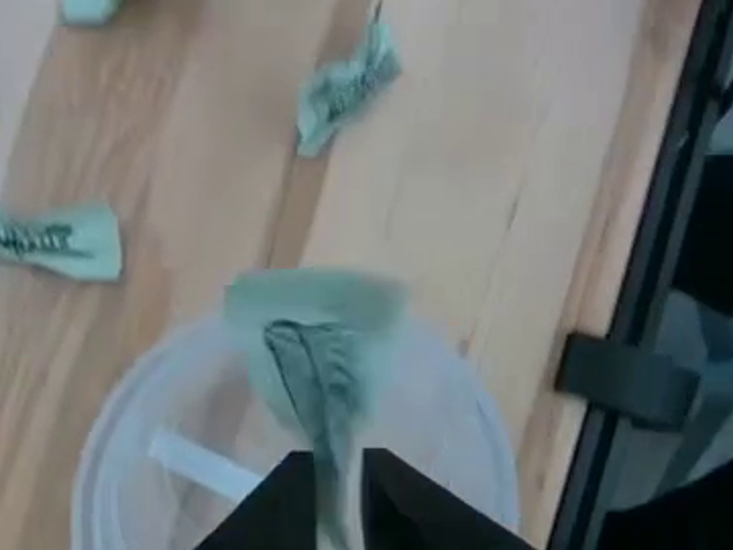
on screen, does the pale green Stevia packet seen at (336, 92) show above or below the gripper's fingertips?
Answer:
Above.
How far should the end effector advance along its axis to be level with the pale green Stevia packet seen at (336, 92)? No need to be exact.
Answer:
0.16 metres.
